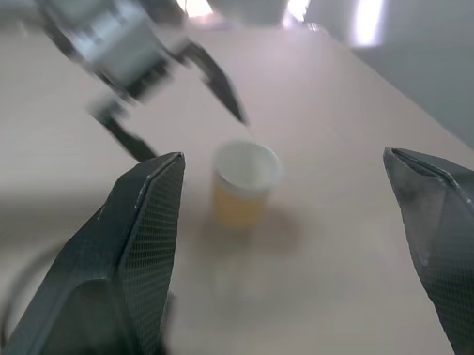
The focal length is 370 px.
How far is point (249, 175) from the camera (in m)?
0.393
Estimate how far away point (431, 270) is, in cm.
7.8
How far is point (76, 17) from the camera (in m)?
0.248
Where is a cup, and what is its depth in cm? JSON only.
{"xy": [249, 169], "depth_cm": 40.0}
